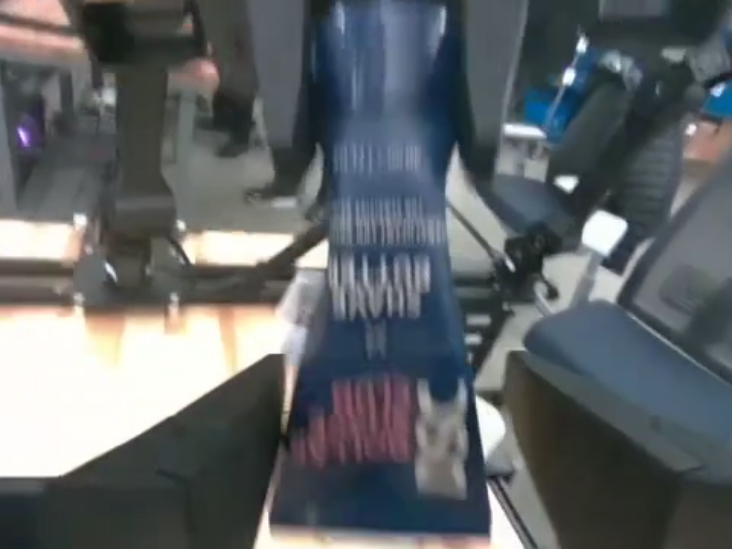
Q: How far is the navy tube near 385,305 from me, looking through this camera in inches?
A: 3.5 inches
Q: what sideways move puts the gripper in line with the navy tube near 385,305 in inches?
A: 0.2 inches to the left
Q: In the end effector frame, what up/down move lines me up with the navy tube near 385,305 in inches?
A: 0.8 inches up
